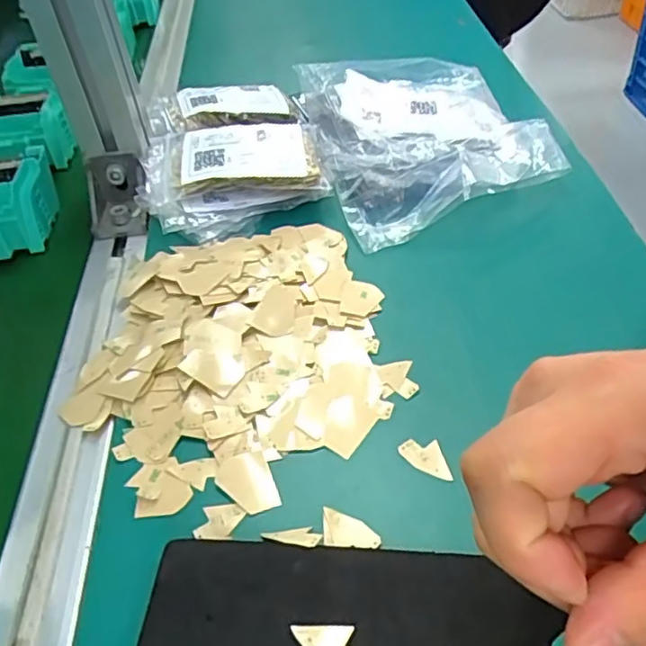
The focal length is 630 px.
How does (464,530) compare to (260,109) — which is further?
(260,109)

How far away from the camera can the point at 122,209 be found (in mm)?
421

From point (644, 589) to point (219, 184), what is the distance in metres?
0.327

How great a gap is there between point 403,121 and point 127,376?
0.274m

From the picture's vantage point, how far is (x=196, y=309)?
1.135 feet

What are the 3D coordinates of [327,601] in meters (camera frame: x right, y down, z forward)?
(0.001, 0.102, 0.232)

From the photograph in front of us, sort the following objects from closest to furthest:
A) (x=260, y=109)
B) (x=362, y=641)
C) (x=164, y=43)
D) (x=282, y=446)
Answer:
(x=362, y=641)
(x=282, y=446)
(x=260, y=109)
(x=164, y=43)

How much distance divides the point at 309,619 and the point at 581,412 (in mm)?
137

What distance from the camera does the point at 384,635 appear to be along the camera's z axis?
0.731 ft

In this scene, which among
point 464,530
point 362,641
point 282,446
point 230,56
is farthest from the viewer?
point 230,56

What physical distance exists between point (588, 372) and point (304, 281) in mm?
230

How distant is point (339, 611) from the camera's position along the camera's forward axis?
22.9 centimetres

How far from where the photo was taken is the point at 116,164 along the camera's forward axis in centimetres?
41.9

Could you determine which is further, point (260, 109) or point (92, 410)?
point (260, 109)

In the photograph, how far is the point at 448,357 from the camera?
1.070 ft

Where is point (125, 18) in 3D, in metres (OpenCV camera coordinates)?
(-0.200, -0.309, 0.644)

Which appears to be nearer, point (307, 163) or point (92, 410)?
point (92, 410)

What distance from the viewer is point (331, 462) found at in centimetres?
28.7

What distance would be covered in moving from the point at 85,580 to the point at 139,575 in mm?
24

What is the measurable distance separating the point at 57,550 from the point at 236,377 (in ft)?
0.358

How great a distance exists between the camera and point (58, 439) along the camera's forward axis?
0.306 metres

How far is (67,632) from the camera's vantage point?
0.239 m

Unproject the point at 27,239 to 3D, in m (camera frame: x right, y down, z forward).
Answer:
(-0.191, -0.054, 0.409)
